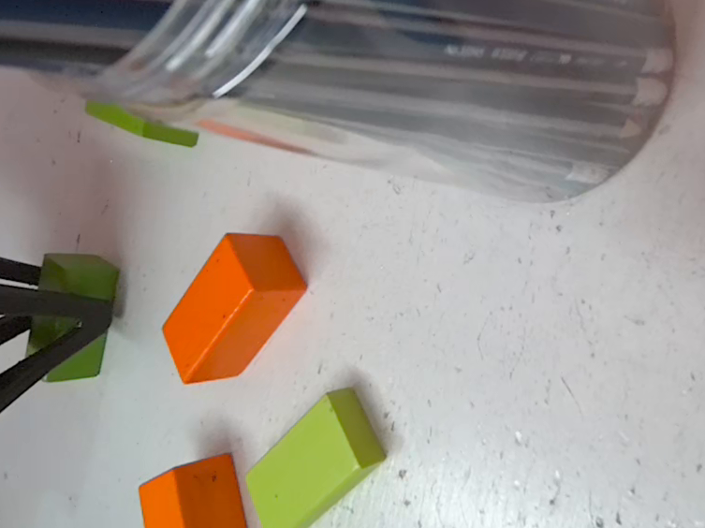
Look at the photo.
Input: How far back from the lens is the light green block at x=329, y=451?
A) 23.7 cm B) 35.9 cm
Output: A
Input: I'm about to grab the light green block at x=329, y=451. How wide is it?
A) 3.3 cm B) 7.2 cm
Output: A
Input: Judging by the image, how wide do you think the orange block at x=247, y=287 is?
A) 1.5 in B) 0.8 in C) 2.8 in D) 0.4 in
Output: A
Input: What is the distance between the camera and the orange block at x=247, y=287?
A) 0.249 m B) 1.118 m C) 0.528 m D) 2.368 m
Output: A
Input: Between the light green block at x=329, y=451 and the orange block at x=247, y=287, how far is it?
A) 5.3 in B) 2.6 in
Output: B
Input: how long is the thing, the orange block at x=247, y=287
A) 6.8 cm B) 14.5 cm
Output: A
